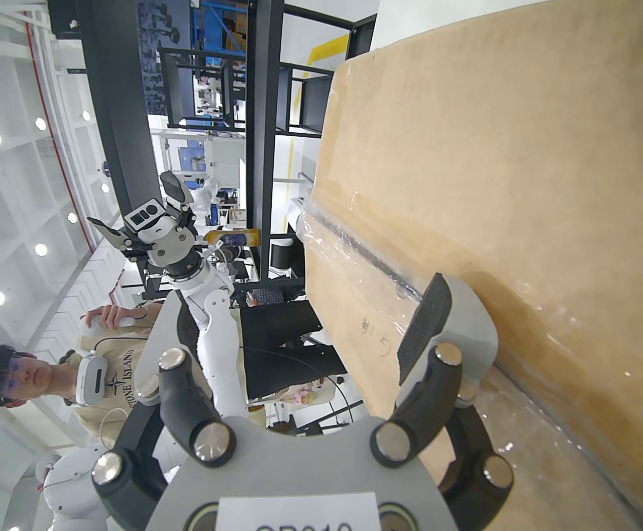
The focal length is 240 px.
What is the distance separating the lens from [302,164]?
2120 millimetres

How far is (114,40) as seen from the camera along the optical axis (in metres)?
0.45

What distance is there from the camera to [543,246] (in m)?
0.08

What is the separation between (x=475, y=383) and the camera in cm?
7.7

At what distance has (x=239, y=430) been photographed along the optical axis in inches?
2.37

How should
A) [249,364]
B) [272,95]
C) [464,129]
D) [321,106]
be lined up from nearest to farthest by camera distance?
[464,129] < [272,95] < [249,364] < [321,106]

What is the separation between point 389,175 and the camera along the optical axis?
0.483ft

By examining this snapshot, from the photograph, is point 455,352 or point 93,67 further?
point 93,67

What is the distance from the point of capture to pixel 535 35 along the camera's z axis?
0.07 meters

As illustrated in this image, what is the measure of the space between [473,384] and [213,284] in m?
0.44

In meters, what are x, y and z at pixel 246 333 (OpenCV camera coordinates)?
(-0.254, 0.254, 0.875)

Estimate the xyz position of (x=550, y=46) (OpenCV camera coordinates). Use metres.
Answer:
(0.074, -0.069, 0.066)

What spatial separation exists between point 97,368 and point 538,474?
1.05 metres

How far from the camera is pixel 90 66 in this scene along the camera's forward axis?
390 millimetres

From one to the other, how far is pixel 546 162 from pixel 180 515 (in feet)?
0.45

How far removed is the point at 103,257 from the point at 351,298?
541.2 centimetres

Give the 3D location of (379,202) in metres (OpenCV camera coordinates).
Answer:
(0.041, -0.039, 0.158)

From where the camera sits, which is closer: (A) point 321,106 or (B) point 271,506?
(B) point 271,506

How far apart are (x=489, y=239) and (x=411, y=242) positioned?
4.3 cm

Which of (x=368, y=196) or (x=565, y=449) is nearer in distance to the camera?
(x=565, y=449)

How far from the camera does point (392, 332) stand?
154 millimetres

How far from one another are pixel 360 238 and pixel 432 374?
122 mm

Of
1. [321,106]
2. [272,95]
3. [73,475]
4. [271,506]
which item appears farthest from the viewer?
[321,106]
